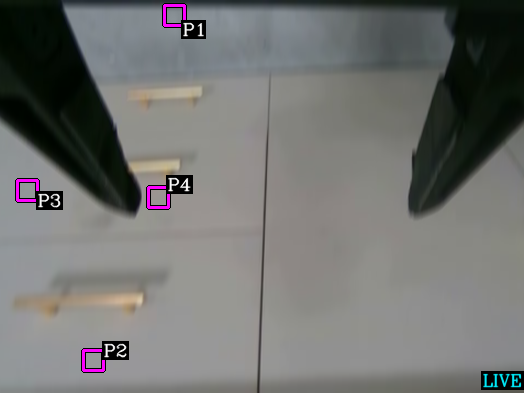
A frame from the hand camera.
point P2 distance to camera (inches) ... 14
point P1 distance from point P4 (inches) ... 17
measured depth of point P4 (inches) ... 19
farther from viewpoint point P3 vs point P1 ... point P1
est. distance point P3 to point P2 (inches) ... 12
